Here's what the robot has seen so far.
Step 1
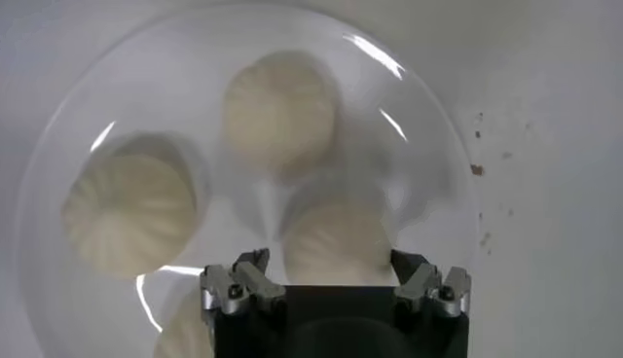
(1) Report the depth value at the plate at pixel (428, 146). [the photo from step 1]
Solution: 248 millimeters
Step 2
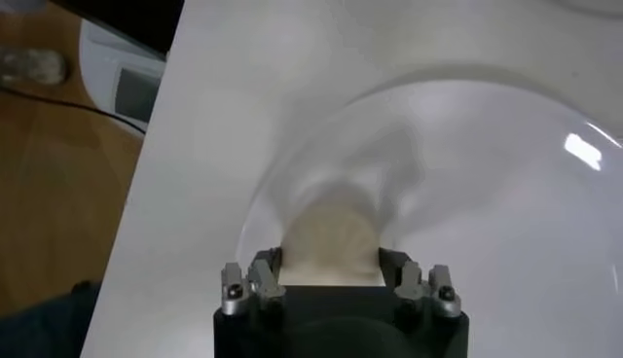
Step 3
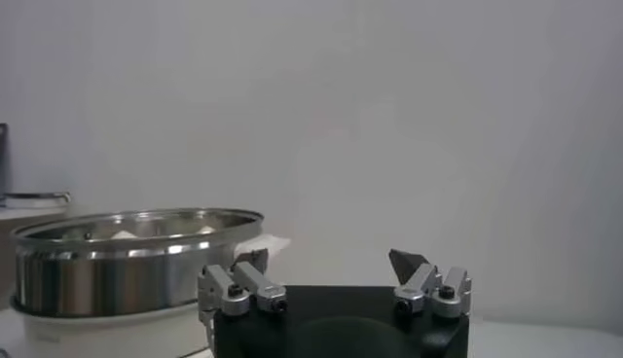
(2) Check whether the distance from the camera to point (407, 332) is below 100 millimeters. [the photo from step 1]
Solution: no
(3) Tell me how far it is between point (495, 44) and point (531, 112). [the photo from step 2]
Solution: 65 millimeters
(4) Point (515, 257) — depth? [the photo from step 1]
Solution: 262 millimeters
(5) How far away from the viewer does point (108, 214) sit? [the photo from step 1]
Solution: 181 millimeters
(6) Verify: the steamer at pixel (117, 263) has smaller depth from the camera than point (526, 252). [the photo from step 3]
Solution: yes
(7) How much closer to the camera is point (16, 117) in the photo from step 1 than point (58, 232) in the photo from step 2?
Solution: 930 millimeters
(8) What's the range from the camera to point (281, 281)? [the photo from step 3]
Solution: 702 millimeters
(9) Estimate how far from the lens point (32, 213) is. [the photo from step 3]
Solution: 808 millimeters
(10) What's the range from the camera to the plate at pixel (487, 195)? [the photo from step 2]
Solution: 239 millimeters
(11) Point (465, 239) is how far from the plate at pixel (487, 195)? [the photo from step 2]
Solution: 37 millimeters
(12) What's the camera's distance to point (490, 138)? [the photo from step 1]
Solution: 265 millimeters
